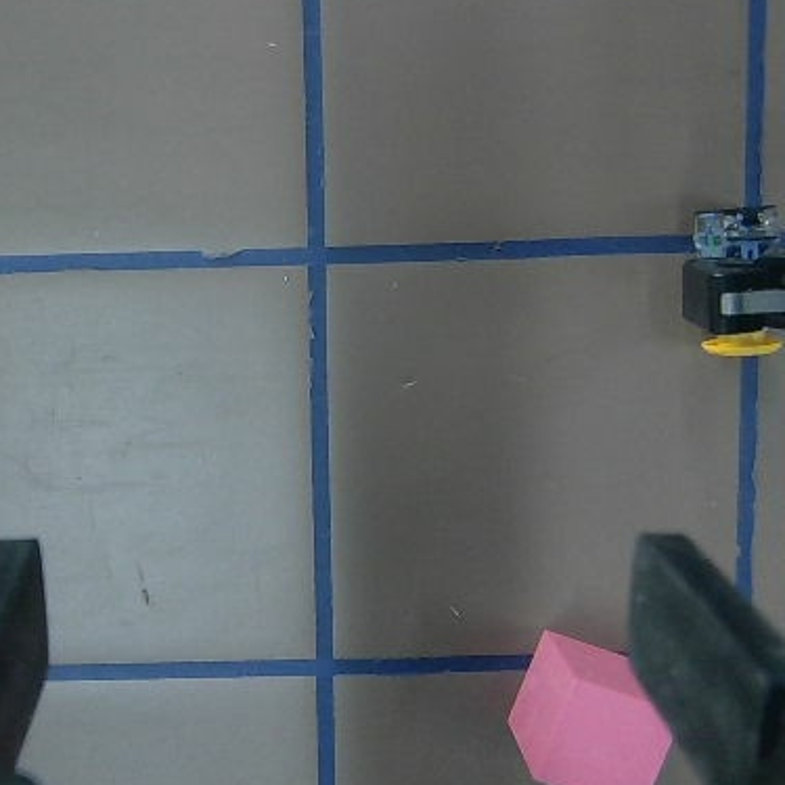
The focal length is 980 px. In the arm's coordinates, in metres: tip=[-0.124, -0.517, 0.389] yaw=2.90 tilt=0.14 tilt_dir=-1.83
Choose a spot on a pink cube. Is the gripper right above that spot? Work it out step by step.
Pink cube: pixel (591, 733)
Spot straight below the gripper: (302, 341)
Error right in the image: about 0.145 m
Error up in the image: about -0.199 m
Image right, in the arm's axes = (cos(yaw), sin(yaw)) = (cos(2.90), sin(2.90)) = (-0.971, 0.239)
Image up, in the arm's axes = (-sin(yaw), cos(yaw)) = (-0.239, -0.971)
Move = error right * image right + error up * image up = 0.145 * (-0.971, 0.239) + (-0.199) * (-0.239, -0.971) = (-0.093, 0.228) m
New position = tip + move = (-0.124, -0.517) + (-0.093, 0.228) = (-0.217, -0.289) m
Length of the move = sqrt((-0.093)^2 + 0.228^2) = 0.246 m
Lined up (within 0.02 m)? 0.246 >= 0.02, so no
